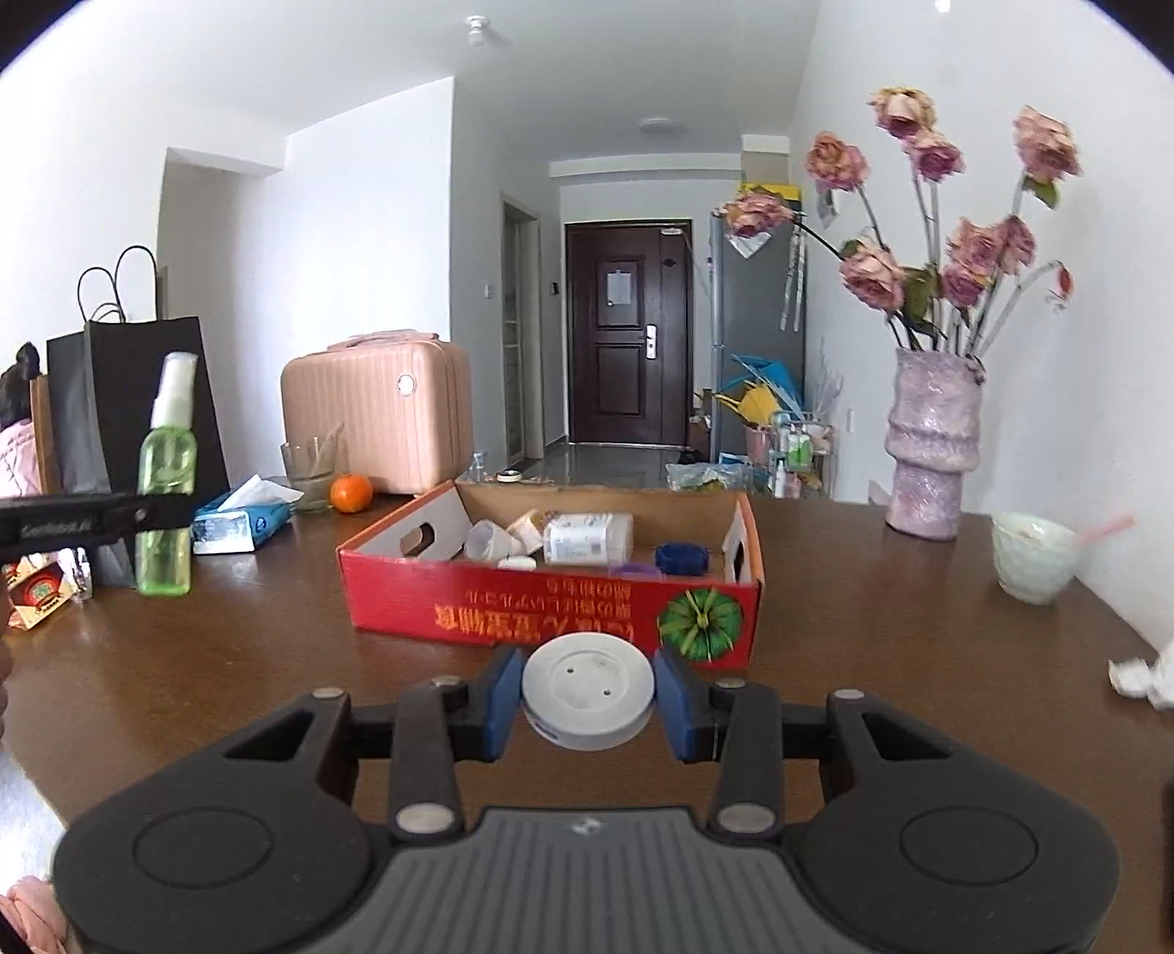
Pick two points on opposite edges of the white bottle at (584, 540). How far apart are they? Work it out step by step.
True span ≈ 8.5 cm
Opposite edges: (544, 540), (632, 540)
Span in pixels = 632 - 544 = 88 px
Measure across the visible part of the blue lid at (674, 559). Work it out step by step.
True span ≈ 5.1 cm
Opposite edges: (654, 559), (709, 559)
Span in pixels = 709 - 654 = 55 px
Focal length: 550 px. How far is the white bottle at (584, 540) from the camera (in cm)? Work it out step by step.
Depth = focal length × true span / span in pixels = 550 × 8.5 / 88 = 53.1 cm
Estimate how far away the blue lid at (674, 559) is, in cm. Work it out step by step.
Depth = focal length × true span / span in pixels = 550 × 5.1 / 55 = 51.0 cm
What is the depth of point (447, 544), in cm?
56.6
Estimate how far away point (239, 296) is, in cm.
302.8
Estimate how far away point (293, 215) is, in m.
2.770
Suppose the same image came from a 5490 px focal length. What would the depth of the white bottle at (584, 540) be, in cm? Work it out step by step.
Depth = focal length × true span / span in pixels = 5490 × 8.5 / 88 = 530.3 cm
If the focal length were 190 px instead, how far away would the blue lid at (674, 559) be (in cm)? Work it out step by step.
Depth = focal length × true span / span in pixels = 190 × 5.1 / 55 = 17.6 cm
